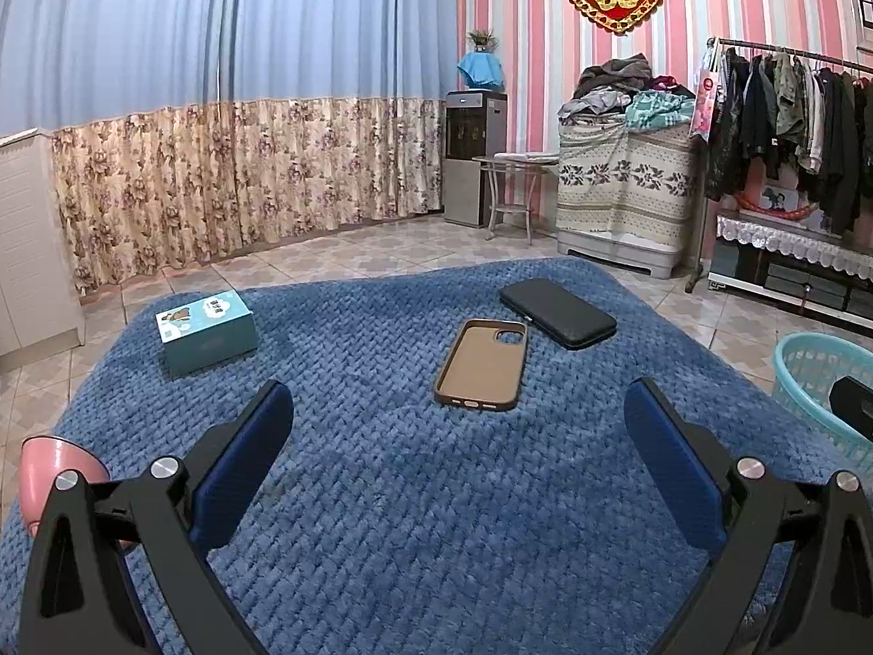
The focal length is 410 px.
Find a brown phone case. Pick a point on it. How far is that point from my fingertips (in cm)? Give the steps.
Where the fingertips would meet: pixel (455, 376), depth ~ 13.1 cm
Brown phone case: pixel (480, 375), depth ~ 38.1 cm
Ahead = object depth - fingertip depth = 38.1 - 13.1 = 25.0 cm
Right of the fingertips ~ 2.3 cm
Down from the fingertips ~ 6.5 cm
Distance = sqrt(ahead**2 + right**2 + down**2) = sqrt(25.0**2 + 2.3**2 + 6.5**2) = 25.9 cm
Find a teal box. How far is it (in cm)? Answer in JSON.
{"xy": [210, 330], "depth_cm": 36.3}
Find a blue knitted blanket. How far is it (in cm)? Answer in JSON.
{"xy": [417, 550], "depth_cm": 20.3}
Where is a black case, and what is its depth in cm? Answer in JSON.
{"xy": [545, 304], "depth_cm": 49.9}
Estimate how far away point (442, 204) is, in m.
3.30
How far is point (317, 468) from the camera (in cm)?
26.1
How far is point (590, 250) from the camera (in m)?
2.26
